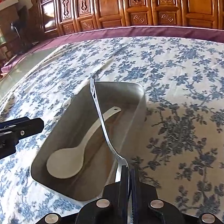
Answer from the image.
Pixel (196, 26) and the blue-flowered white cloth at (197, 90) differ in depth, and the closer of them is the blue-flowered white cloth at (197, 90).
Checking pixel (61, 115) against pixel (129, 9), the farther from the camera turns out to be pixel (129, 9).
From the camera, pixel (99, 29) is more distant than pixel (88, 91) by 929 mm.
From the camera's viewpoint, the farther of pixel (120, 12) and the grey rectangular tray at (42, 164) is pixel (120, 12).
